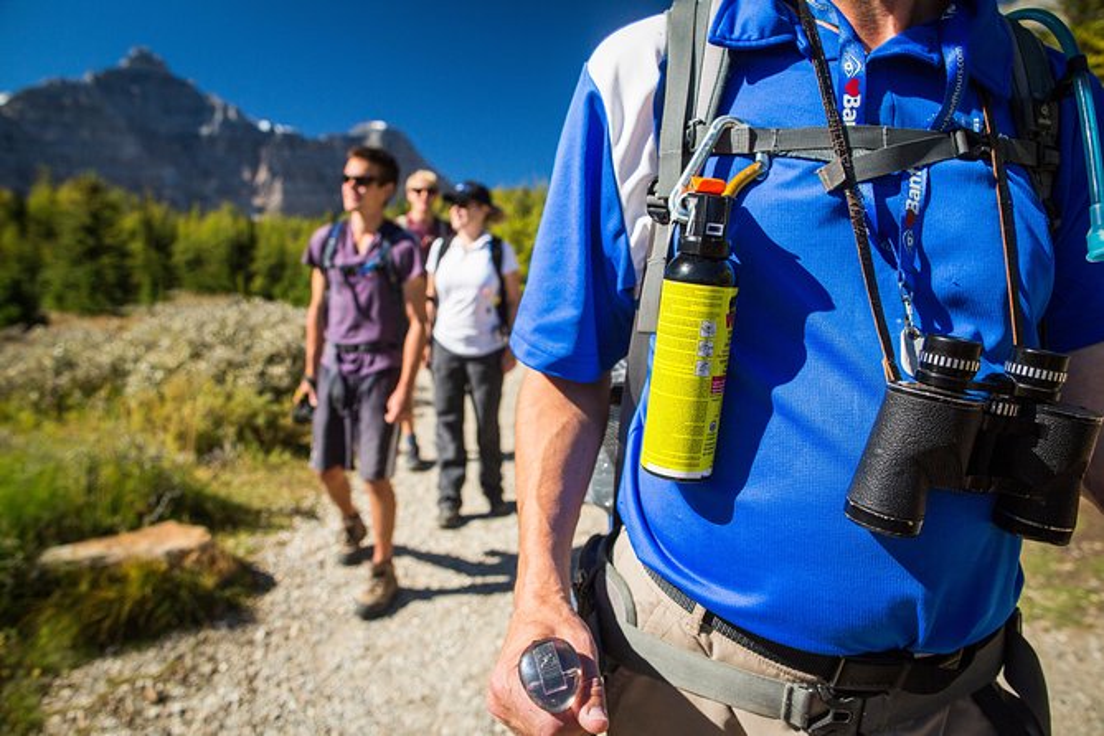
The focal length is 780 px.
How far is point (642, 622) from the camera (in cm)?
61.4
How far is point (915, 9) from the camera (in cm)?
58.2
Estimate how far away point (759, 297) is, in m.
0.56
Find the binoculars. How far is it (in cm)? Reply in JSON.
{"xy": [976, 444], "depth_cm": 51.6}
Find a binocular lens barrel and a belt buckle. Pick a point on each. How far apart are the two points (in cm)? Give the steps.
Binocular lens barrel: at (911, 457), depth ≈ 49.1 cm
Belt buckle: at (867, 682), depth ≈ 55.7 cm
Gap across the image ≈ 16.7 cm
Depth gap = 55.7 − 49.1 = 6.6 cm
Distance = √(gap across the image² + depth gap²) = √(16.7² + 6.6²) = 18.0 cm
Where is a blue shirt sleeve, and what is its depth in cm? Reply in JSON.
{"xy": [580, 258], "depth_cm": 59.9}
